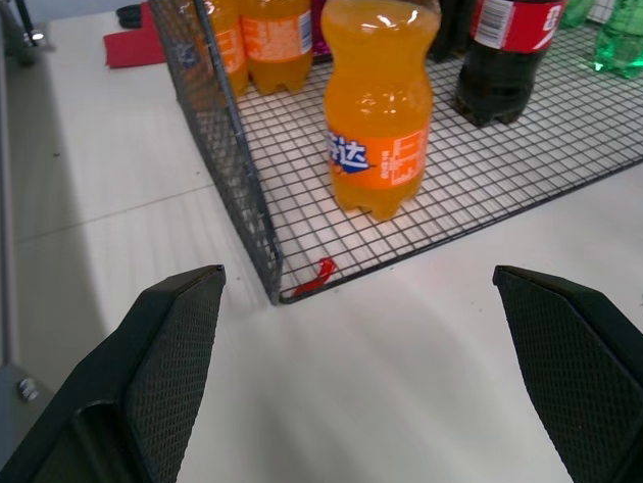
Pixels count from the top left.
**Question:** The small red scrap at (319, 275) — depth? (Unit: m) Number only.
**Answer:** 0.243

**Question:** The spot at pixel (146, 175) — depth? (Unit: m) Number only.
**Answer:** 0.311

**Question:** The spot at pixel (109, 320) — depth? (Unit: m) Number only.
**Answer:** 0.226

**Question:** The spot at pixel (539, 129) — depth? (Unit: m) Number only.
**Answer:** 0.340

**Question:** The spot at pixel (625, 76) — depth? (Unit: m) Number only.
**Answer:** 0.388

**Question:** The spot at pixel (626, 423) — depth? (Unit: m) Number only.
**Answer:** 0.059

